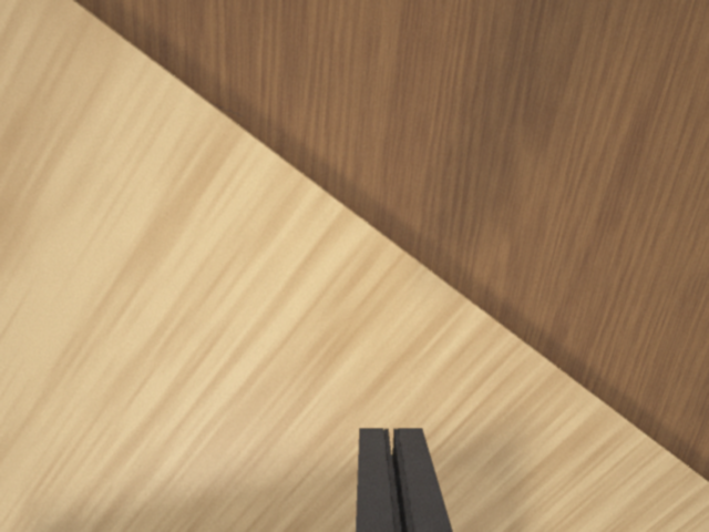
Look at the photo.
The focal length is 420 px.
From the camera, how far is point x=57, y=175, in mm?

100 millimetres.

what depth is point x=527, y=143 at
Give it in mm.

105 millimetres.

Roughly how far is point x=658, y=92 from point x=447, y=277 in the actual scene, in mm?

68 millimetres.

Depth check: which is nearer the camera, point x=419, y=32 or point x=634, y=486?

Point x=419, y=32.

